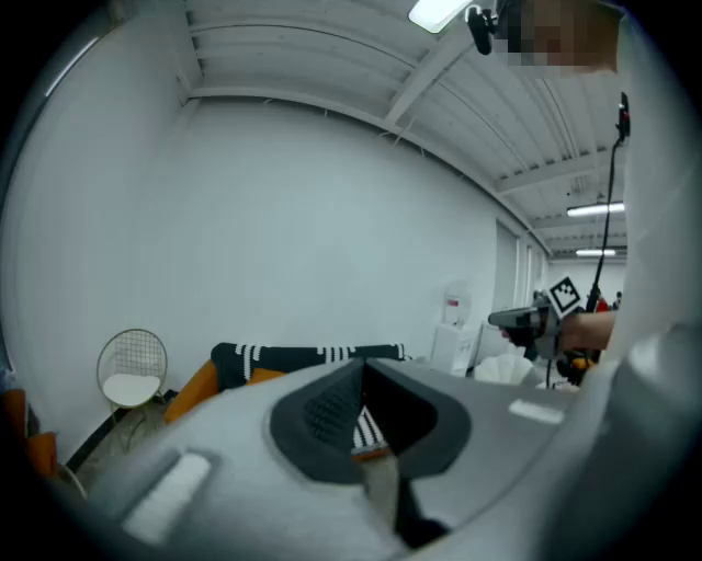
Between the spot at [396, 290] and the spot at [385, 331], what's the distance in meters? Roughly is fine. Just about 0.4 metres.
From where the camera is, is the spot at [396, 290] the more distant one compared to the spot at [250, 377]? yes
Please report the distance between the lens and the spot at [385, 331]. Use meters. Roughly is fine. Somewhere near 1.6 metres.
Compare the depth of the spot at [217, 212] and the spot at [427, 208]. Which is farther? The spot at [427, 208] lies farther out.
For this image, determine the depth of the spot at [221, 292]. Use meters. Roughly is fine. Around 1.1 metres.
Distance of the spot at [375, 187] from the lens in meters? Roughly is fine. Estimated at 1.5 metres.
